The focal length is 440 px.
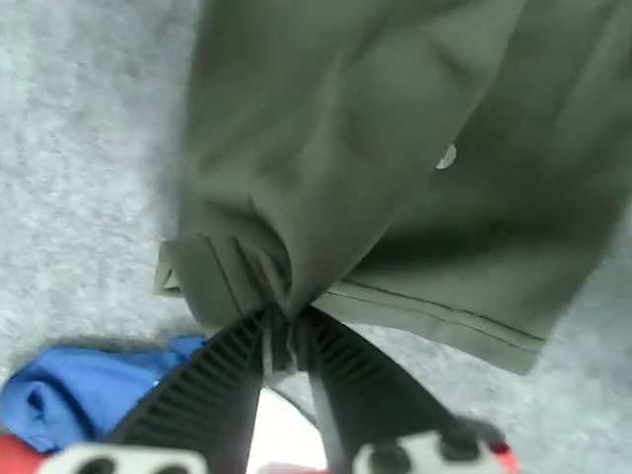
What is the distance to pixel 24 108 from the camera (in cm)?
20.3

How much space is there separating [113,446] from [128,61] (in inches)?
6.51

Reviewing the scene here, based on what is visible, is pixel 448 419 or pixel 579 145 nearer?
pixel 448 419

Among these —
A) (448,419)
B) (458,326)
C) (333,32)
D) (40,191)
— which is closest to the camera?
(448,419)

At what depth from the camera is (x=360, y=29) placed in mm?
164

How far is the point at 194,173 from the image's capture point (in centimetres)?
18.8

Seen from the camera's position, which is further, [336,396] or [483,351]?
[483,351]

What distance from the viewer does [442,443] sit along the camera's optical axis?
75 mm

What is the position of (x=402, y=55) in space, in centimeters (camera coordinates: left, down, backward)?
(-3.1, -6.5, -15.9)

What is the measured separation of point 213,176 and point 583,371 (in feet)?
0.628

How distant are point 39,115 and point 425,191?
0.175 m

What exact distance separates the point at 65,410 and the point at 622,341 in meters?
0.276

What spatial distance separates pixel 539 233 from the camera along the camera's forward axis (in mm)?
189

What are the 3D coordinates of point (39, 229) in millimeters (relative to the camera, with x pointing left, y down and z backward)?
(136, -4, -222)

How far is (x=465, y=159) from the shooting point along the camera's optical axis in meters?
0.182

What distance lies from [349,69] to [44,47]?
0.438ft

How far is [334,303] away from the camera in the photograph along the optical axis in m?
0.195

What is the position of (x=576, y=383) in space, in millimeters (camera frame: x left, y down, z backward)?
(-125, 70, -213)

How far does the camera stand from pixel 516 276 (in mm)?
192

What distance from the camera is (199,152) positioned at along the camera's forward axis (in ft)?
0.608

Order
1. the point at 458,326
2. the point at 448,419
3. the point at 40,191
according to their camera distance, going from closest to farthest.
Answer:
1. the point at 448,419
2. the point at 458,326
3. the point at 40,191

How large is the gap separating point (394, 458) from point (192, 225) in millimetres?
143
